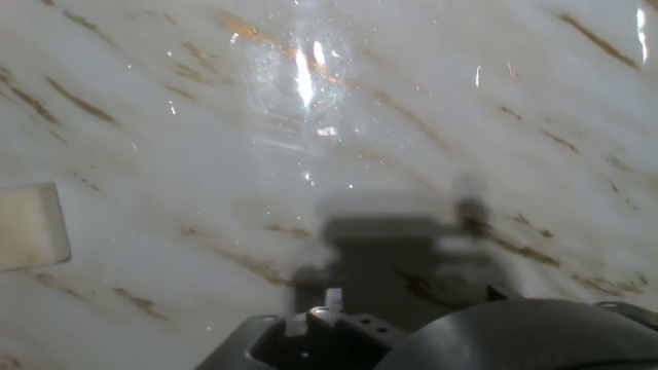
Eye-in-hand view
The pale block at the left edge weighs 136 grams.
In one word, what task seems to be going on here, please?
Unclear

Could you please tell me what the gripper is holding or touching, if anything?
Nothing that can be seen

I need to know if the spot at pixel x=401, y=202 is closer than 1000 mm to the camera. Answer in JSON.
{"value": true}

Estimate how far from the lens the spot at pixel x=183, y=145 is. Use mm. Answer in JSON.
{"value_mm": 416}

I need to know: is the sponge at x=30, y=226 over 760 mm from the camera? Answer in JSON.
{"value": false}

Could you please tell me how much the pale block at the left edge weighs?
136 grams

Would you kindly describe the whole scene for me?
A glossy white surface with brown, marble-like veins fills most of the view, with bright reflections near the top. A pale cream block is partly visible at the left edge. Dark gripper parts appear at the bottom, and a dark shadow falls on the surface above them.

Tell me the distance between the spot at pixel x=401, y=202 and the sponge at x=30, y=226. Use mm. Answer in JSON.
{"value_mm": 320}

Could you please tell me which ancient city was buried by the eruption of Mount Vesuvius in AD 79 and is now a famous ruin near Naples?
The city was Pompeii.

